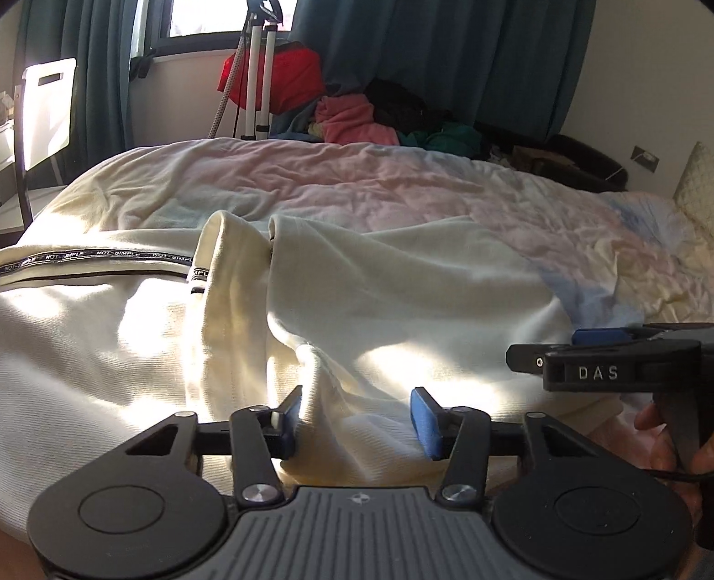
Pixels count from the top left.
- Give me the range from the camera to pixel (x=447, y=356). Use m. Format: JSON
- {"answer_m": 0.219}
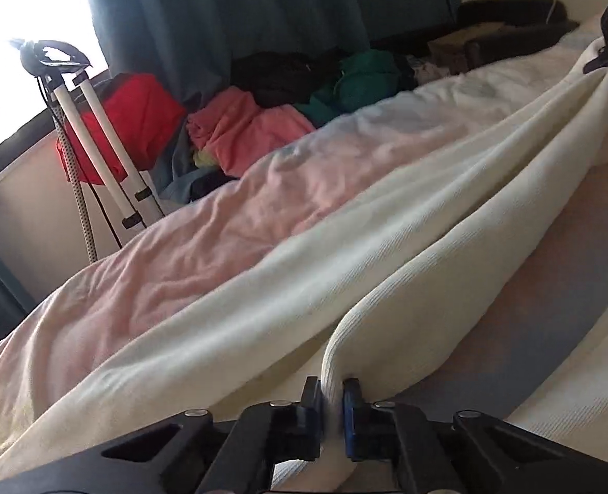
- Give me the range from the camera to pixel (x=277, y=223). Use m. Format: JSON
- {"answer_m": 0.346}
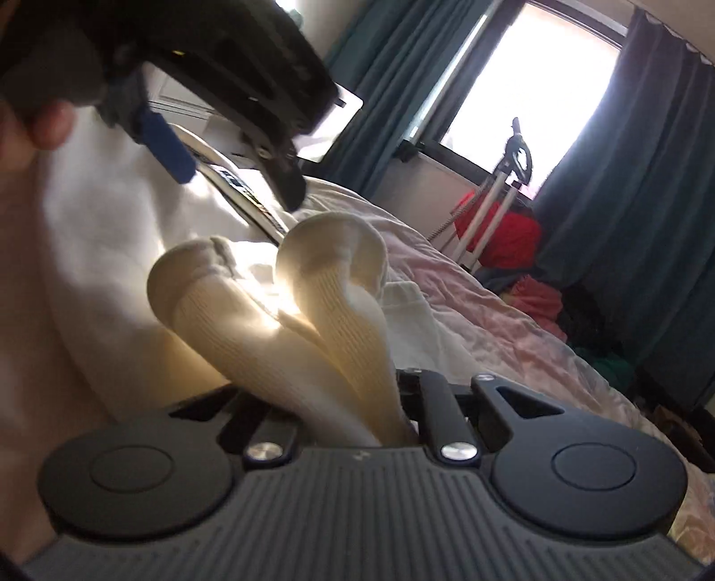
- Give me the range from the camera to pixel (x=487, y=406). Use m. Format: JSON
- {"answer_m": 0.075}
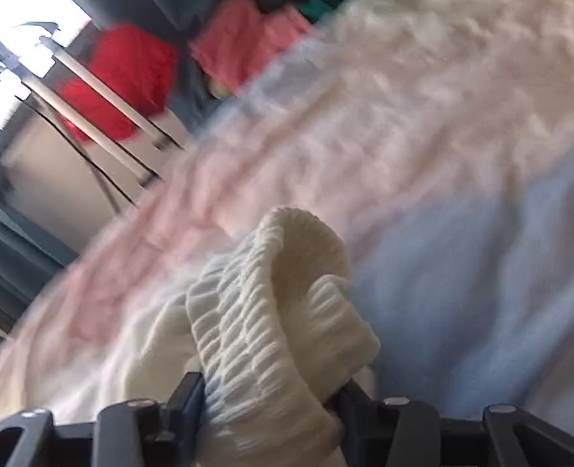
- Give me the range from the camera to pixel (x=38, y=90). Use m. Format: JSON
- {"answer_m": 0.984}
